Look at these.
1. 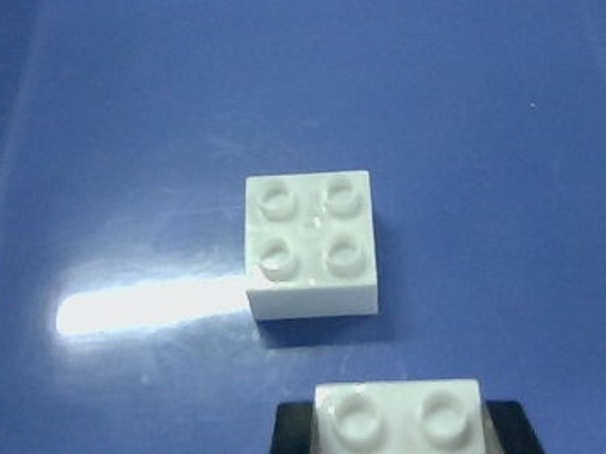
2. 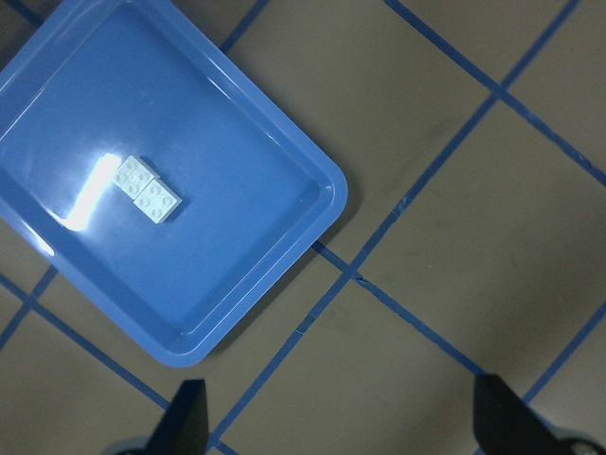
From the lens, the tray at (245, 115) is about 452mm away.
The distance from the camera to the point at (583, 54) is 441mm.
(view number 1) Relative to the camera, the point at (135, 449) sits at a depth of 196mm.
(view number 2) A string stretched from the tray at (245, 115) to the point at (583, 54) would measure 347mm.
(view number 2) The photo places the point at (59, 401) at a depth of 481mm.
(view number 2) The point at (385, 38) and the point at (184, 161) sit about 240mm from each other.
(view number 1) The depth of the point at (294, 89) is 241mm.
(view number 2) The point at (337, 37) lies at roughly 445mm from the camera.
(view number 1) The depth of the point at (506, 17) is 247mm.
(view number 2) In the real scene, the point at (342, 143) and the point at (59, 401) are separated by 416mm, point to point.
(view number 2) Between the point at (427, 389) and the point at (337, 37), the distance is 379mm.
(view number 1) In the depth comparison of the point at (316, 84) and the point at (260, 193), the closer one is the point at (260, 193).
